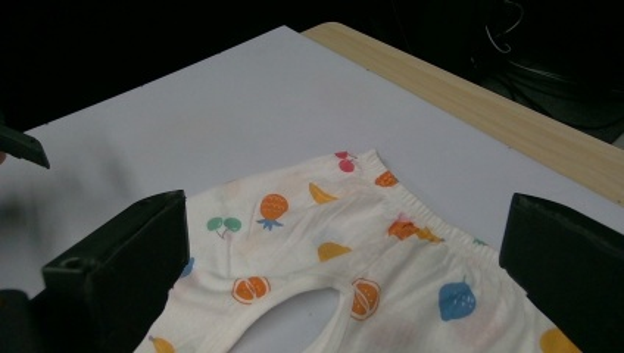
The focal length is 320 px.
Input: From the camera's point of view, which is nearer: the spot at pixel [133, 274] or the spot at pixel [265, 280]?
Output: The spot at pixel [133, 274]
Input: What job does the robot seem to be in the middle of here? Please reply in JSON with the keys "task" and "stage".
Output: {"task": "handling a small piece of clothing, perhaps to fold or flatten it", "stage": "the garment lies on the table and is not visibly held by the gripper"}
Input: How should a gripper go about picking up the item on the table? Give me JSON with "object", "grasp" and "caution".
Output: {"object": "white fruit-print garment", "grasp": "pinch a layer of fabric at the gathered edge and lift slowly", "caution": "the cloth looks thin and soft, so avoid pulling hard or scraping the table"}
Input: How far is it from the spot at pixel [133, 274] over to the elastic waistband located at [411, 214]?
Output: 22.8cm
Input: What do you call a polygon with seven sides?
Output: A heptagon
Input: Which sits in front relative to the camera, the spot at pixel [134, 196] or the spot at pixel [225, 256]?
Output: The spot at pixel [225, 256]
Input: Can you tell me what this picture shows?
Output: A dark gripper hovers over a pale tabletop where a small white garment with a colourful fruit print is laid out, with a dark background behind.
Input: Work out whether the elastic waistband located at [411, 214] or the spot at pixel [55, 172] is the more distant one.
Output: The spot at pixel [55, 172]
